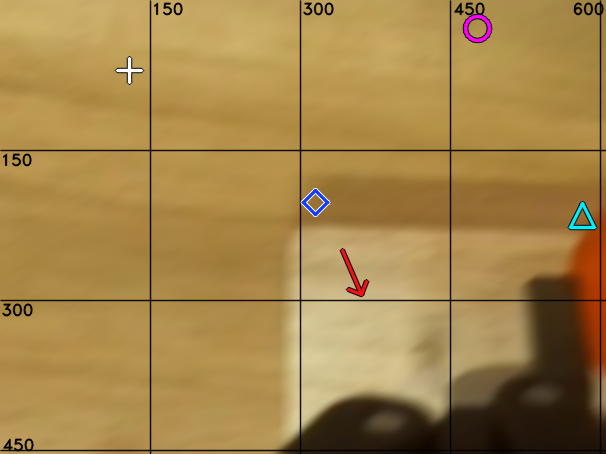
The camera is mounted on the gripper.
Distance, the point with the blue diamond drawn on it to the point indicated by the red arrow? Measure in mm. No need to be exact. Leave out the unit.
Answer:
23
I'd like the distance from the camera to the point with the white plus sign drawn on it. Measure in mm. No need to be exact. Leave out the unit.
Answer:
217
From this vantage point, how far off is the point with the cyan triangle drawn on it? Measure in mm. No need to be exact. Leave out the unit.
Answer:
216
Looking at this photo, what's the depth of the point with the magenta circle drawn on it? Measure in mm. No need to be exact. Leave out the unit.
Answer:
211
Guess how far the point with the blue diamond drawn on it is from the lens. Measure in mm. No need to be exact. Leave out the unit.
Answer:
219
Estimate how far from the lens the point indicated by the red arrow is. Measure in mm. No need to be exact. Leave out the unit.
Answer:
209
